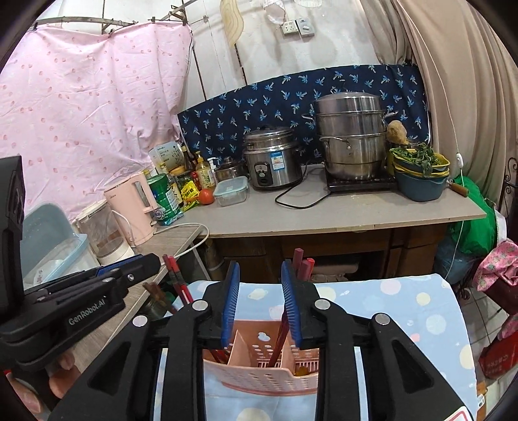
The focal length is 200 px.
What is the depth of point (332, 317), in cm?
6.8
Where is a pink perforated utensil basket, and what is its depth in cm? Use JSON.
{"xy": [245, 373], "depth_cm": 17.5}
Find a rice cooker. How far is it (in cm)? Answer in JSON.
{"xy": [270, 151], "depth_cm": 78.9}
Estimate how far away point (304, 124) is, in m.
0.954
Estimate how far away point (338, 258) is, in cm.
104.1
